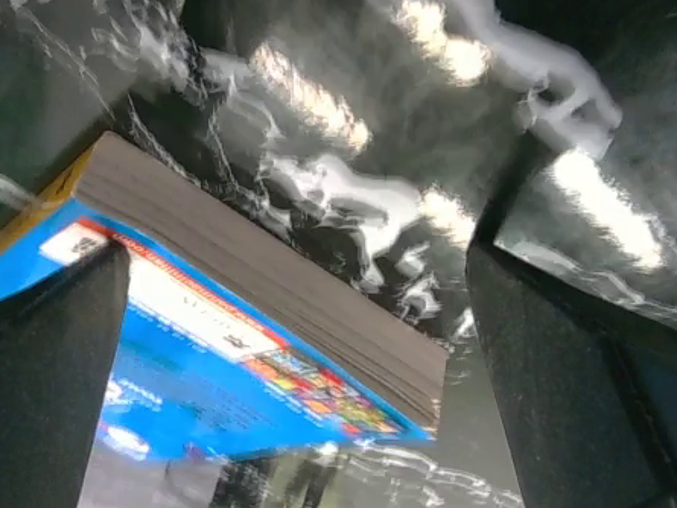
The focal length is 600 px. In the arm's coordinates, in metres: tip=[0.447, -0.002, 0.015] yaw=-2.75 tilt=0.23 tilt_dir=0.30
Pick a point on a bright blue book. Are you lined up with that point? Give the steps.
Bright blue book: pixel (200, 364)
Going straight down, the gripper lands at: (306, 224)
Gap right in the picture ≈ -0.031 m
Gap up in the picture ≈ -0.056 m
Picture right, in the arm's axes = (cos(yaw), sin(yaw)) = (cos(-2.75), sin(-2.75)) = (-0.924, -0.382)
Picture up, in the arm's axes = (-sin(yaw), cos(yaw)) = (0.382, -0.924)
Move = gap right * picture right + gap up * picture up = -0.031 * (-0.924, -0.382) + (-0.056) * (0.382, -0.924) = (0.007, 0.064) m
Goal = tip + move = (0.447, -0.002) + (0.007, 0.064) = (0.454, 0.062) m
Length of the move = sqrt(0.007^2 + 0.064^2) = 0.064 m
Lined up (within 0.02 m)? 0.064 >= 0.02, so no
